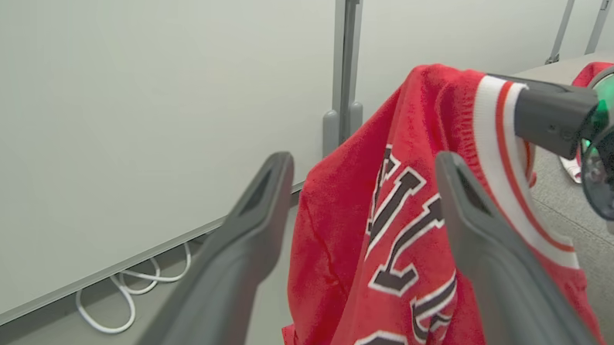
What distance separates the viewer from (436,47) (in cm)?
94.9

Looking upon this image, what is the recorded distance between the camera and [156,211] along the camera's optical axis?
0.711 meters

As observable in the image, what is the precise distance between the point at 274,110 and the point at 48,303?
1.566ft

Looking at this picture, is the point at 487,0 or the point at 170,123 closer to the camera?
the point at 170,123

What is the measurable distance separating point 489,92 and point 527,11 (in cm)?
128.6

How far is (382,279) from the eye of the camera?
0.544 ft

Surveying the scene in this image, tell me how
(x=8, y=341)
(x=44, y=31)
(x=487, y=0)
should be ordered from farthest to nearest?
(x=487, y=0) → (x=8, y=341) → (x=44, y=31)

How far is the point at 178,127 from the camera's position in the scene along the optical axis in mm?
658

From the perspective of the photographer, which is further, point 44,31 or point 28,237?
point 28,237

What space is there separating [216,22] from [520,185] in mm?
571

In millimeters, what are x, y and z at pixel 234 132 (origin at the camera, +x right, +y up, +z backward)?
(-131, 75, -726)

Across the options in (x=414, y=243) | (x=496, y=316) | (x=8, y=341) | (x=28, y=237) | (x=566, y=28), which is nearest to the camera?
(x=496, y=316)

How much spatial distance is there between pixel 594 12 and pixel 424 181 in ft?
5.074

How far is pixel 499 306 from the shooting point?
0.196ft

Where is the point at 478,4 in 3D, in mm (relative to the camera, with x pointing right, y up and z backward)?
(474, 472, -963)

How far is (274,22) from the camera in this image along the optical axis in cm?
66.1

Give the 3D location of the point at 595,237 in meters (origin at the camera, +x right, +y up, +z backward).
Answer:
(0.310, -0.073, -0.368)

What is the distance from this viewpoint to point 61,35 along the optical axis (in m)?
0.510

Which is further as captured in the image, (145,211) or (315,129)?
(315,129)

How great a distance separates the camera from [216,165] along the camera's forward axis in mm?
736

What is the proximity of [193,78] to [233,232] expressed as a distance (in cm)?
59.7

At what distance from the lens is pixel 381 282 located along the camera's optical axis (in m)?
0.166

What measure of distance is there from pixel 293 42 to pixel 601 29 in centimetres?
124.8
